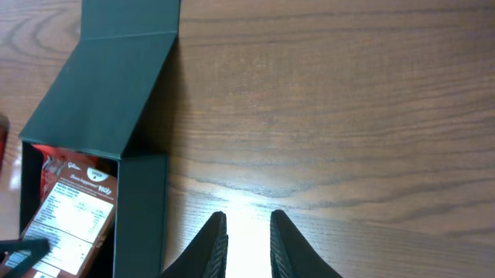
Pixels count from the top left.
In photo terms, if a rope tied to the lid is pulled leftwards, does the lid move away from the centre or toward the centre?
away from the centre

For the longest reach from an image edge to the lid, should the arm enter from the right or left edge?
right

